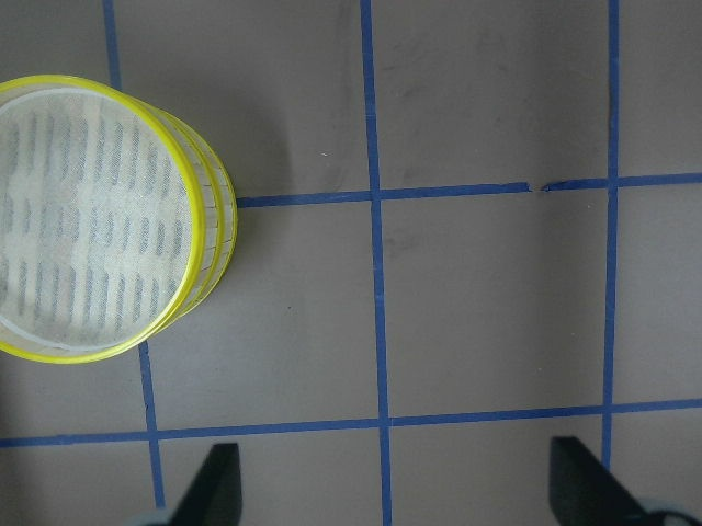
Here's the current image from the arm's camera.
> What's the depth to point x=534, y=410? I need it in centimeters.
53.5 centimeters
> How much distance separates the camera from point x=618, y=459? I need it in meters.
0.545 meters
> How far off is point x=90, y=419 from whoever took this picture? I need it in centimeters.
52.9 centimeters
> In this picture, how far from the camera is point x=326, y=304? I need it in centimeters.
51.6 centimeters
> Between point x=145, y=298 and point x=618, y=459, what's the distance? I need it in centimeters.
50.8 centimeters
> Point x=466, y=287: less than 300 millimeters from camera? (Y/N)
N
